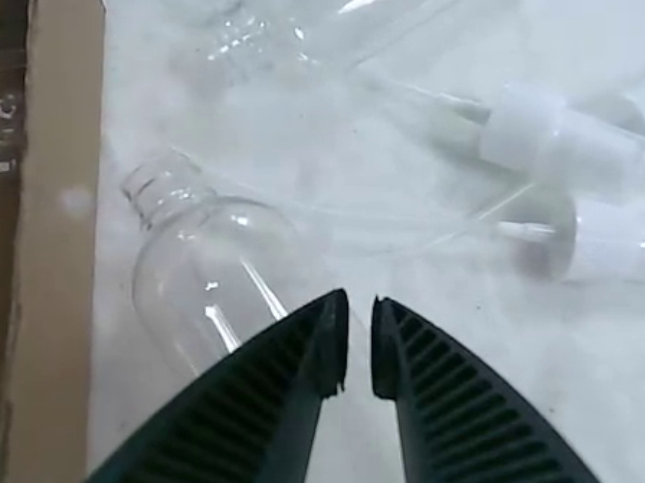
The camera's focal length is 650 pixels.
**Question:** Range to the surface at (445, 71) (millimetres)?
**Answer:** 213 millimetres.

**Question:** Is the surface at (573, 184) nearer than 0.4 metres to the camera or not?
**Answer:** Yes.

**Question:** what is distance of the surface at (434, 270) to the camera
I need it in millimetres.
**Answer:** 191 millimetres.

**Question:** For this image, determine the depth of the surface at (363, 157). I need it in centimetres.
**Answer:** 20.2 centimetres.

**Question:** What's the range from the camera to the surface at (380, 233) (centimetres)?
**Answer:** 19.4 centimetres.

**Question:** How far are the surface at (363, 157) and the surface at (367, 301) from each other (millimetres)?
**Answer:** 46 millimetres.

